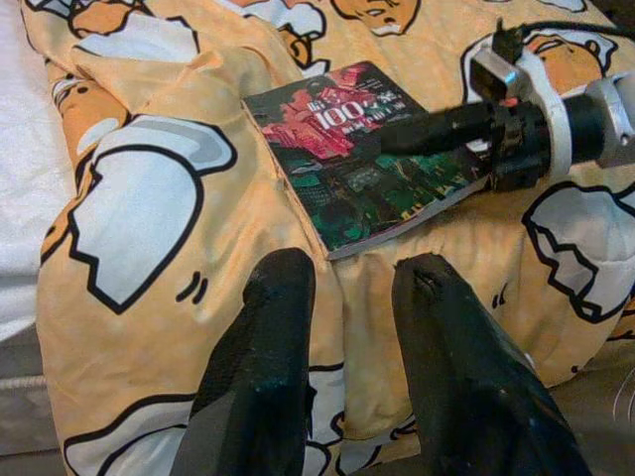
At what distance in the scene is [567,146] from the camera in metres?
0.259

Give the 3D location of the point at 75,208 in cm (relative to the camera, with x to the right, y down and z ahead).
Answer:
(-17.6, -2.4, 28.1)

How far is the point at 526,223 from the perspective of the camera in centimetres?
32.9

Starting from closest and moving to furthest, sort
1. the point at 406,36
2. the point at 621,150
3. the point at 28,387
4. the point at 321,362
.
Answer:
1. the point at 621,150
2. the point at 321,362
3. the point at 28,387
4. the point at 406,36

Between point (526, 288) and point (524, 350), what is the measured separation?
0.072 m

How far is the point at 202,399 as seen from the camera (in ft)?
0.212

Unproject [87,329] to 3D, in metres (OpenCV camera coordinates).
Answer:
(-0.163, 0.060, 0.272)

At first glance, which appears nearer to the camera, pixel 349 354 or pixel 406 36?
pixel 349 354

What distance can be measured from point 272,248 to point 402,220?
10.1 cm

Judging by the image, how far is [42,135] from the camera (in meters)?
0.398

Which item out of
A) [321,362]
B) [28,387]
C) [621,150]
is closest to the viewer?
[621,150]

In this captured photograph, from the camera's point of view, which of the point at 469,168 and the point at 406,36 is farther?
the point at 406,36

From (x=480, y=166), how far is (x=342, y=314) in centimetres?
16.4

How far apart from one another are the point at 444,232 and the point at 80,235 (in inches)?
10.65

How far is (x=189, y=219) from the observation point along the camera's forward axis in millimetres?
285

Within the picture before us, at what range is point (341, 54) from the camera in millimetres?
455

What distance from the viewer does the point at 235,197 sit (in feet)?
1.007

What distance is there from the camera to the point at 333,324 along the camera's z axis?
31.1 centimetres

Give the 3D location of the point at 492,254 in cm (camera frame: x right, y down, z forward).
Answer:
(13.6, 1.0, 32.5)

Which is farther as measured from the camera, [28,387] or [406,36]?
[406,36]

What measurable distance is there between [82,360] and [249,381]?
27.5cm

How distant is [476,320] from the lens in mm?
71

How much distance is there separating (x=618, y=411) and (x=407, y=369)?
44.6 cm
